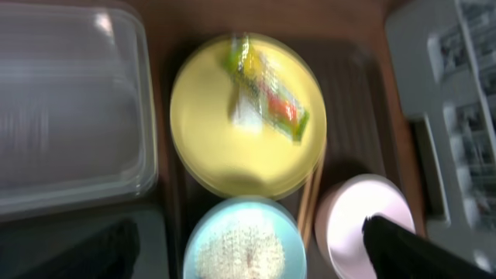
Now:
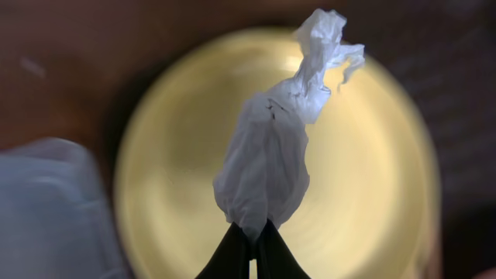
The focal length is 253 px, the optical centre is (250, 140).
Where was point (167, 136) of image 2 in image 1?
[197, 77]
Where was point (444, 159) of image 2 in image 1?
[338, 133]
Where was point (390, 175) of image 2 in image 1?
[310, 132]
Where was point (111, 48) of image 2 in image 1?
[168, 16]
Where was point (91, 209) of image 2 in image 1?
[138, 108]
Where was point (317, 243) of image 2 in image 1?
[266, 159]
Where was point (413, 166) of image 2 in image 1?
[322, 128]
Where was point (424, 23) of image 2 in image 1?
[343, 62]
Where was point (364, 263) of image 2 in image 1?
[288, 172]
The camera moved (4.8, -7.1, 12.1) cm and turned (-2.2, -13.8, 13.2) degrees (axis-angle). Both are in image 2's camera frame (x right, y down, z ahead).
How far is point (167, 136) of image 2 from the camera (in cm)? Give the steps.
Same point in image 1: (197, 77)
Lens distortion: small
Corrected for the turn = (197, 77) rotated by (2.2, 13.8, -13.2) degrees = (244, 75)
Disparity in x = 244 − 167 = 77 px
Pixels from centre = 244 − 250 = -6 px
Depth = (focal length × move right − pixels from centre × move ahead) / disparity = (253 × 4.8 − (-6) × 12.1) / 77 = (1214.4 − (-72.6)) / 77 = 1287 / 77 = 16.7 cm
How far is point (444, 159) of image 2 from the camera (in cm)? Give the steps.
Same point in image 1: (338, 133)
Lens distortion: small
Corrected for the turn = (338, 133) rotated by (2.2, 13.8, -13.2) degrees = (408, 92)
Disparity in y = 92 − 159 = -67 px
Pixels from centre = 92 − 140 = -48 px
Depth = (focal length × move down − pixels from centre × move ahead) / disparity = (253 × (-7.1) − (-48) × 12.1) / (-67) = (-1796.3 − (-580.8)) / (-67) = -1215.5 / (-67) = 18.1 cm
